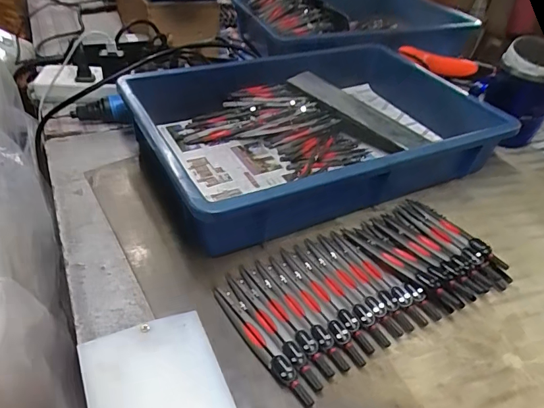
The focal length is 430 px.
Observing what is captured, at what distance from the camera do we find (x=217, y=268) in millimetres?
411

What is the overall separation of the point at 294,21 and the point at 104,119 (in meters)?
0.40

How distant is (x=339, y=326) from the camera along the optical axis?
1.162 ft

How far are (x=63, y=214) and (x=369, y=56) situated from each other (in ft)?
1.69

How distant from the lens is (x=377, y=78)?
70.6cm

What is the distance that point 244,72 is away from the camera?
1.985 feet

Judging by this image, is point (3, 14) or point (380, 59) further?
point (3, 14)

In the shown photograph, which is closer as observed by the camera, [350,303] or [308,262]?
[350,303]

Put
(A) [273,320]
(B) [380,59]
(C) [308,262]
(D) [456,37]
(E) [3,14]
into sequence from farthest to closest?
(E) [3,14] > (D) [456,37] > (B) [380,59] > (C) [308,262] > (A) [273,320]

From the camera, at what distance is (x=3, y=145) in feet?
1.30

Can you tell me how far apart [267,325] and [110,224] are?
202 millimetres

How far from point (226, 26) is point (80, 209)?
62.7 cm

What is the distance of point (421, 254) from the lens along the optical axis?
0.42 meters

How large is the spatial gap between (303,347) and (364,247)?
134 millimetres

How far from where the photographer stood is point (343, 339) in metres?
0.35

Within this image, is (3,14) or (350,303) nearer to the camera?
(350,303)

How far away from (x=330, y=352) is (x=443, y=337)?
10.7 cm

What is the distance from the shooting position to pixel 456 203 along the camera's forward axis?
20.65 inches

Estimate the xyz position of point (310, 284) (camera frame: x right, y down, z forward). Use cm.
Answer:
(3.5, 7.4, 39.2)

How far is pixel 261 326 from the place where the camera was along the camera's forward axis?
352 millimetres

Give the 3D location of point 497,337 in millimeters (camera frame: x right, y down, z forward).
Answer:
(199, 118, 375)

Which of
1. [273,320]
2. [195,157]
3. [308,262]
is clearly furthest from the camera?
[195,157]

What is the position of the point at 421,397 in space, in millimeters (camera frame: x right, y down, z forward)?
(115, 149, 328)
